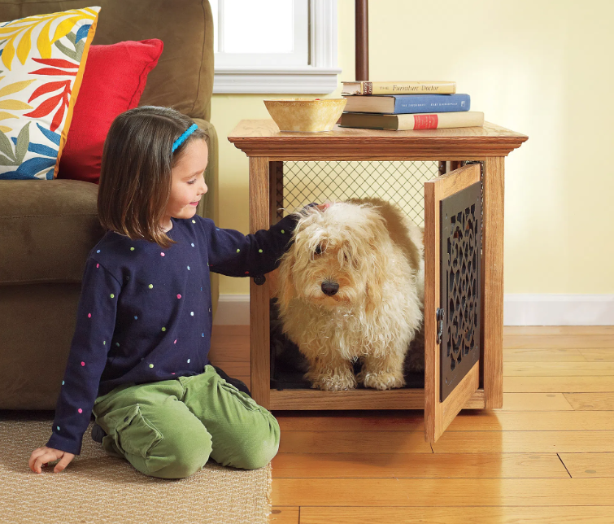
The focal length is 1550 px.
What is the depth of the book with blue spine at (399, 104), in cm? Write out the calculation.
Endpoints: (346, 104), (469, 103)
Actual size ≈ 25.2 cm
Size in pixels = √((469 - 346)² + (104 - 103)²) = 123 px
Distance from the camera = focal length × actual size / size in pixels = 1550 × 25.2 / 123 = 317.6 cm
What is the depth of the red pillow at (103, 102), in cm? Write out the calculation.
Endpoints: (130, 40), (66, 179)
Actual size ≈ 32.1 cm
Size in pixels = √((130 - 66)² + (179 - 40)²) = 153 px
Distance from the camera = focal length × actual size / size in pixels = 1550 × 32.1 / 153 = 325.2 cm
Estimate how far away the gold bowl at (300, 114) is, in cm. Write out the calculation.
Endpoints: (264, 103), (346, 102)
Actual size ≈ 16.4 cm
Size in pixels = √((346 - 264)² + (103 - 102)²) = 82 px
Distance from the camera = focal length × actual size / size in pixels = 1550 × 16.4 / 82 = 310.0 cm
